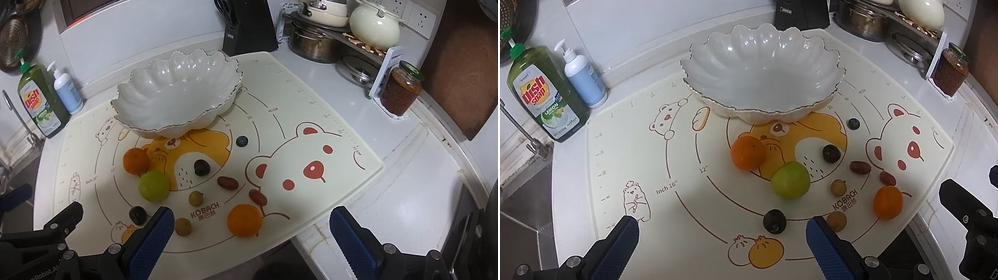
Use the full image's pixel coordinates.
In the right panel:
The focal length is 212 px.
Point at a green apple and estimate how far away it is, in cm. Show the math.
Pixel: (790, 180)
Opposite edges: (775, 193), (807, 170)
Span in pixels = sqrt((807 - 775)^2 + (193 - 170)^2) = 39 px
True span ≈ 4.6 cm
Depth = focal length * true span / span in pixels = 212 * 4.6 / 39 = 25.0 cm
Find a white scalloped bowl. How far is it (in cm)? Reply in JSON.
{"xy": [761, 73], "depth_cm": 39.2}
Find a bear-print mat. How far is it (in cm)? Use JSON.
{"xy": [690, 269], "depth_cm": 22.9}
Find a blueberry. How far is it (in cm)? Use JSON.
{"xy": [853, 123], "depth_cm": 29.3}
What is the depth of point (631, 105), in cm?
40.9
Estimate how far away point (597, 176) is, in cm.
32.2
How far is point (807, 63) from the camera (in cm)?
36.9
